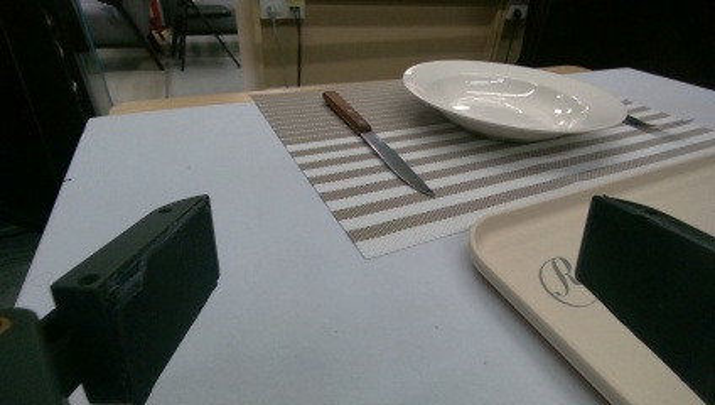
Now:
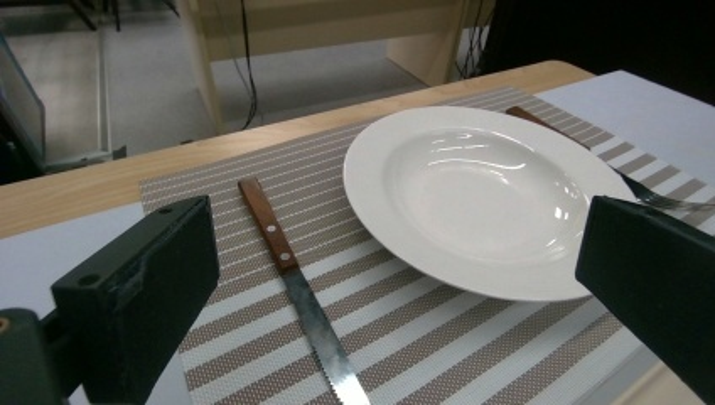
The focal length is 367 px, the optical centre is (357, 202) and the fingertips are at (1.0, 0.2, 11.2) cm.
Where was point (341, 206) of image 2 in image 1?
[400, 112]
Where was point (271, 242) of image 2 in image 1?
[351, 116]
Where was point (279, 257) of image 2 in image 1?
[357, 123]
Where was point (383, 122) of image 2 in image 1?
[426, 65]
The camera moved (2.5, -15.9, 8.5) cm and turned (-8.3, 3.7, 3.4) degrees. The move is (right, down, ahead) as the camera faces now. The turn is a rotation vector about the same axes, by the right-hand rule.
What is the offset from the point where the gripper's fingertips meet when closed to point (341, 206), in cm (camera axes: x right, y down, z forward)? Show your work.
In image 1: (400, 112)
Lens distortion: small
With the camera's turn undone = (400, 112) rotated by (8.3, -3.7, -3.4) degrees = (370, 52)
Disparity in y = 52 - 206 = -154 px
Pixels from centre = 52 - 202 = -150 px
Depth = (focal length * move down - pixels from centre * move ahead) / disparity = (367 * (-15.9) - (-150) * 8.5) / (-154) = (-5835.3 - (-1275)) / (-154) = -4560.3 / (-154) = 29.6 cm
Right of the camera = (x - centre x) * depth / focal length = (341 - 357) * 29.6 / 367 = -1.3 cm
Down from the camera = (y - centre y) * depth / focal length = (206 - 202) * 29.6 / 367 = 0.3 cm
From the fingertips = (right, down, depth) - fingertips = (-1.3, 0.3, 29.6) - (1.0, 0.2, 11.2) = (-2.3, 0.1, 18.4) cm
Between the fingers? no
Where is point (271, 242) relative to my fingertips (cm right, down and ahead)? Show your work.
In image 1: (351, 116)
Lens distortion: small
With the camera's turn undone = (351, 116) rotated by (8.3, -3.7, -3.4) degrees = (319, 58)
Disparity in y = 58 - 242 = -184 px
Pixels from centre = 58 - 202 = -144 px
Depth = (focal length * move down - pixels from centre * move ahead) / disparity = (367 * (-15.9) - (-144) * 8.5) / (-184) = (-5835.3 - (-1224)) / (-184) = -4611.3 / (-184) = 25.1 cm
Right of the camera = (x - centre x) * depth / focal length = (271 - 357) * 25.1 / 367 = -5.9 cm
Down from the camera = (y - centre y) * depth / focal length = (242 - 202) * 25.1 / 367 = 2.7 cm
From the fingertips = (right, down, depth) - fingertips = (-5.9, 2.7, 25.1) - (1.0, 0.2, 11.2) = (-6.9, 2.5, 13.9) cm
Between the fingers? no
